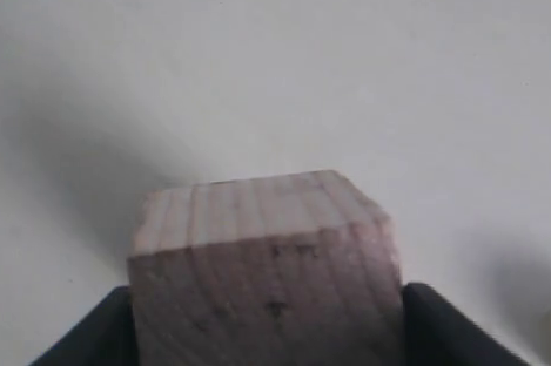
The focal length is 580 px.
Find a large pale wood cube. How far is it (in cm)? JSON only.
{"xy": [264, 278], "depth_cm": 10.2}
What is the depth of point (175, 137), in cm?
40.9
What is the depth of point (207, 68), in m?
0.42
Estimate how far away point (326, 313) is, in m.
0.10
